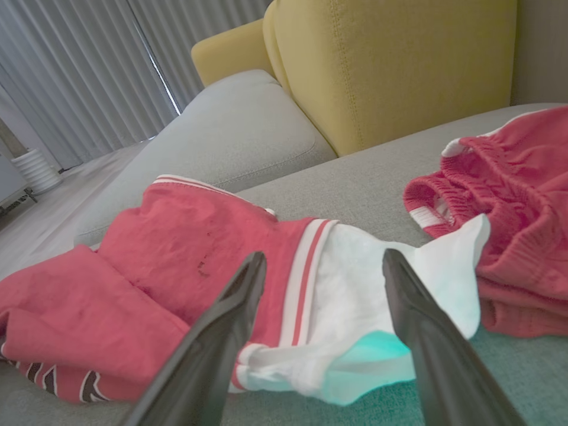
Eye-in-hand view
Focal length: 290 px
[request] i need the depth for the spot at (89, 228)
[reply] 599 mm.
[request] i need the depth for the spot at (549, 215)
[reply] 110 mm.
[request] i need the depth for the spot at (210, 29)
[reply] 3226 mm.
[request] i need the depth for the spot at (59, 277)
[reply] 198 mm.
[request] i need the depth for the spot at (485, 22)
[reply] 409 mm.
